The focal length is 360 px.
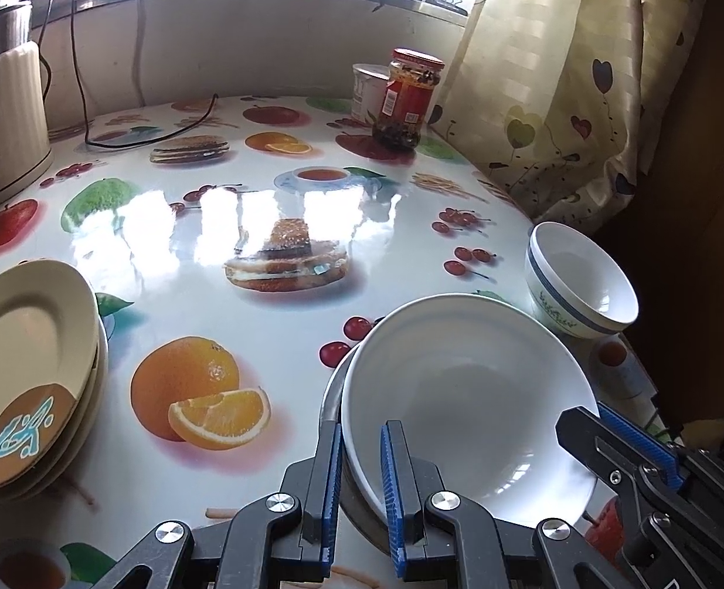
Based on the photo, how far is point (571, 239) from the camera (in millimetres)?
285

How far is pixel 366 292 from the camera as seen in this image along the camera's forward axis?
10.11 inches

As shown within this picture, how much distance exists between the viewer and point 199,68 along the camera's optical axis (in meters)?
0.471

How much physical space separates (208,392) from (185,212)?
0.173m

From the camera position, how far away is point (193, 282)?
228 mm

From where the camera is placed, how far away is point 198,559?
0.054 metres

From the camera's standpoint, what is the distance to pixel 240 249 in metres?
0.260

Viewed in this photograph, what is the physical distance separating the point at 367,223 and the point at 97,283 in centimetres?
22.7

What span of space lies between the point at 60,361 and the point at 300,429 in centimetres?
13.8

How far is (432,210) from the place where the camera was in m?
0.360

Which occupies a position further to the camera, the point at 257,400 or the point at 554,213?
the point at 554,213

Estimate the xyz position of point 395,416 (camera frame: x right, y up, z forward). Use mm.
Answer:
(14, -50, 142)

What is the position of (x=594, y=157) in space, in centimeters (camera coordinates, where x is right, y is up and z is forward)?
(44.9, 28.3, 56.2)

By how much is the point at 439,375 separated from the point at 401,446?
0.203ft

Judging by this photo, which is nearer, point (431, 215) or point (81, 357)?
point (81, 357)

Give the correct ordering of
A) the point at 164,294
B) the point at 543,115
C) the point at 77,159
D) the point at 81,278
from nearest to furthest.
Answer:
the point at 81,278 → the point at 164,294 → the point at 77,159 → the point at 543,115

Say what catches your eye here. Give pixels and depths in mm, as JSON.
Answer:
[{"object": "white bowl", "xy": [469, 399], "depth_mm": 155}, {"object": "table", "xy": [220, 223], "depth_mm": 276}]

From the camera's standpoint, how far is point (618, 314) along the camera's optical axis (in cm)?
24.7
